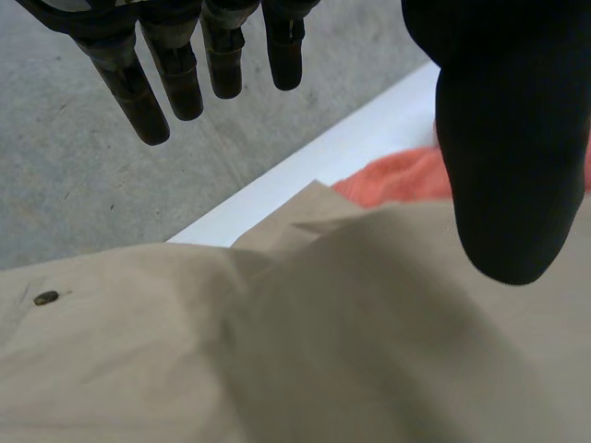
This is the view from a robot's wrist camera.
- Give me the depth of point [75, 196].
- 57 cm
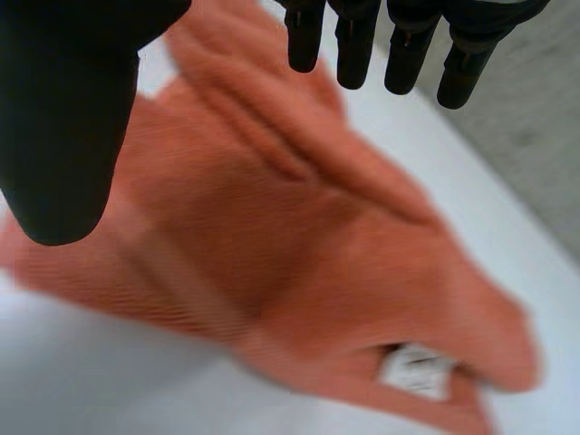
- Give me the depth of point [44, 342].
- 16 cm
